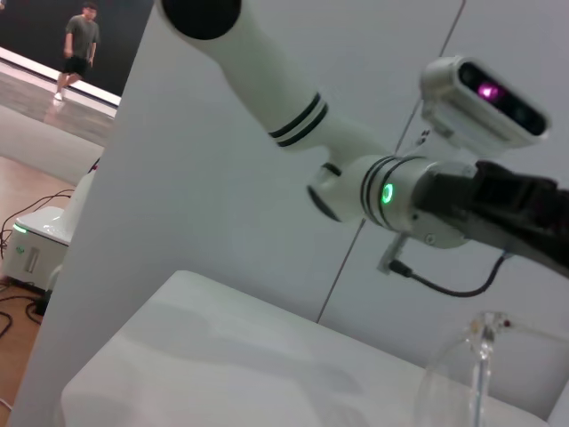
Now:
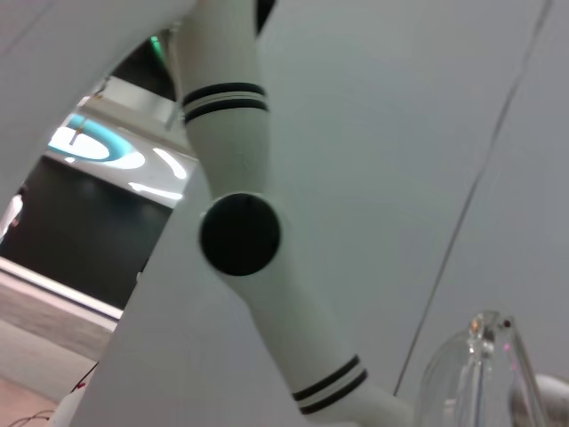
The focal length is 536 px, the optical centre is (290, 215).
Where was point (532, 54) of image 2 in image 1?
out of view
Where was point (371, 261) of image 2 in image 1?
[373, 33]
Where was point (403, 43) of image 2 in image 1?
out of view
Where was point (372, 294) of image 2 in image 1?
[371, 67]
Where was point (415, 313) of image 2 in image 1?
[414, 87]
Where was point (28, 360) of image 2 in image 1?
[41, 147]
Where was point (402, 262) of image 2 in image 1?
[405, 34]
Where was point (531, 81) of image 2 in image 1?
out of view
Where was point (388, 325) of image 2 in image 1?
[386, 98]
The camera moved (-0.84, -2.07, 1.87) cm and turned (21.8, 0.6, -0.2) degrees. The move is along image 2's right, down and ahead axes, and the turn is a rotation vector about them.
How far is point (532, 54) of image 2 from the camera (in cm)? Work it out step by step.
Same point in image 1: out of view, so can't triangulate
Depth by eye: about 76.9 cm
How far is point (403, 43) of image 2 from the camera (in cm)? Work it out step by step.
Same point in image 1: out of view, so can't triangulate
Depth by eye: about 77.8 cm
